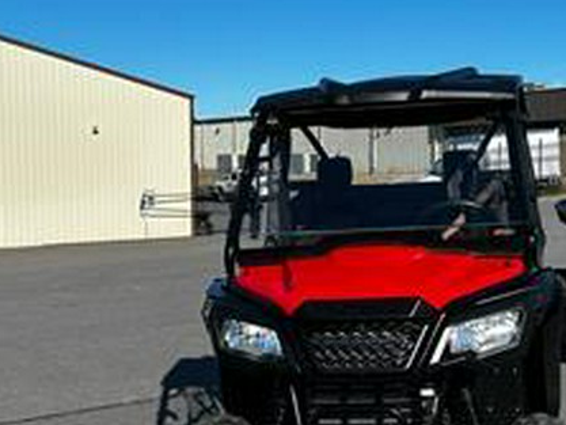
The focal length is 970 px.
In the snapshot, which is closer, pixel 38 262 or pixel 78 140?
pixel 38 262

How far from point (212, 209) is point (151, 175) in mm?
8760

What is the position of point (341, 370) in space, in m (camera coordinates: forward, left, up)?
(3.56, -0.22, -0.58)

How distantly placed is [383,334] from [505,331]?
18.5 inches

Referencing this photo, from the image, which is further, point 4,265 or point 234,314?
point 4,265

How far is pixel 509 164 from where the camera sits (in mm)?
4307

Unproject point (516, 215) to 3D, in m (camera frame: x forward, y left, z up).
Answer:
(4.21, -1.02, -0.01)

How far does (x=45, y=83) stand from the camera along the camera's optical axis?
22.1 m

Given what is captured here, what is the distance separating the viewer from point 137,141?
23.6 m

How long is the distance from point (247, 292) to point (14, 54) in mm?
18998

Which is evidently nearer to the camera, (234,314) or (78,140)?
(234,314)

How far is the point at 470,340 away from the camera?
11.6 ft

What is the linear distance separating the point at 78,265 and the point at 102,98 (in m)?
6.54

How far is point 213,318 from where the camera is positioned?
13.0 feet

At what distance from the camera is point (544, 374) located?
404 centimetres

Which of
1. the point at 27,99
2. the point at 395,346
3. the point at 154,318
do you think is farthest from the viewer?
the point at 27,99

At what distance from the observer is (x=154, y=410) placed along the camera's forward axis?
673 cm

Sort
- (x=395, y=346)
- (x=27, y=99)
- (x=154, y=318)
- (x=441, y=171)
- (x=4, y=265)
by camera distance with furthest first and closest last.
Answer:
(x=27, y=99) → (x=4, y=265) → (x=154, y=318) → (x=441, y=171) → (x=395, y=346)

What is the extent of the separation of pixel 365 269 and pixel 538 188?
124cm

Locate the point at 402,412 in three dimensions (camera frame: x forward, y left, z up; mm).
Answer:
(3576, -444, -741)

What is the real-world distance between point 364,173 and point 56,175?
1889 cm

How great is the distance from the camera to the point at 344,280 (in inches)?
147

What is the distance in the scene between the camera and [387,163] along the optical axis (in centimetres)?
507
